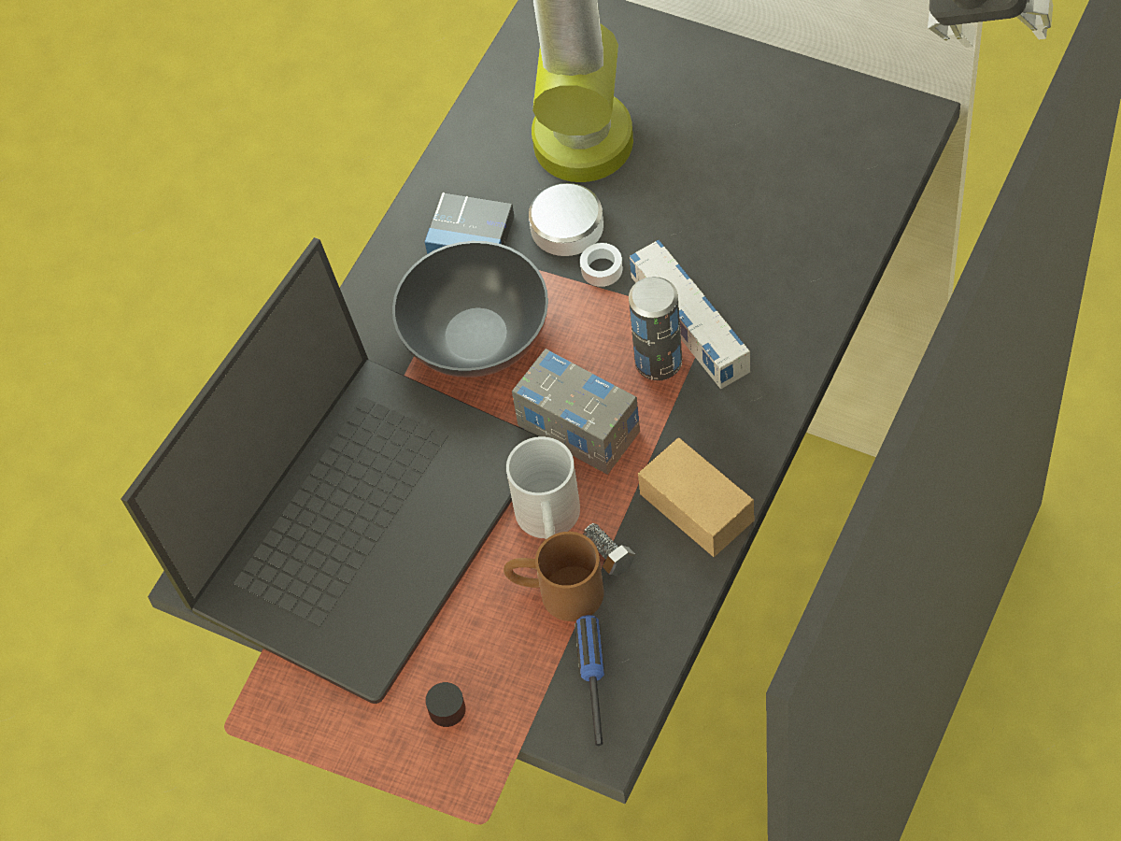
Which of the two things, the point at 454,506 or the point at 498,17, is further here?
the point at 498,17

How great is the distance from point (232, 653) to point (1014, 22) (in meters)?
1.70

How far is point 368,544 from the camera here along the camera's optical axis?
97.83 inches

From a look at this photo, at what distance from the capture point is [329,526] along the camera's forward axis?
250.1 cm

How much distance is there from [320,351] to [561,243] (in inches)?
12.68

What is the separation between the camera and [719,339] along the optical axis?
254.9cm

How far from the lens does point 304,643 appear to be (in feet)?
7.97

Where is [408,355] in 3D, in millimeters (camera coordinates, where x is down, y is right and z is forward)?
(-74, -172, 2624)

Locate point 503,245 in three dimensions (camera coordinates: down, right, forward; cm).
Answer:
(-19.8, -6.5, 261.7)

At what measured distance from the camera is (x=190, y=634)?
11.319ft

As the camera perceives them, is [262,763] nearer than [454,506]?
No

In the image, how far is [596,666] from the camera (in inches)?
93.57

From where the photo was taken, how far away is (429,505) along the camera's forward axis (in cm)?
250.5

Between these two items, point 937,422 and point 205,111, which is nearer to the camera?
point 937,422

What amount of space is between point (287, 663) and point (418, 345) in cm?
40.1

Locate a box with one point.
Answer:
[696, 318]

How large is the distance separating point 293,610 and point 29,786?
1065mm

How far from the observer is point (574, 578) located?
245.3cm
